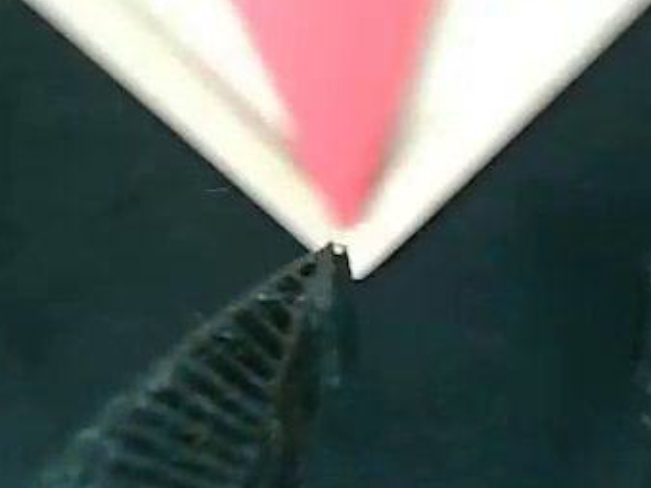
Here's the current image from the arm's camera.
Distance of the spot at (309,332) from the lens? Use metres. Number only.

0.119

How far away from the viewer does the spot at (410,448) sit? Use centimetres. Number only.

19.3

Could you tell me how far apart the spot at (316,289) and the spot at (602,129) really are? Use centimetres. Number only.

7.8

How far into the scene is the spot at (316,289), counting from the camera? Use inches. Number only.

4.8

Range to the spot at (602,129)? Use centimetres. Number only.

16.8

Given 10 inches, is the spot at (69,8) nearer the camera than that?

yes

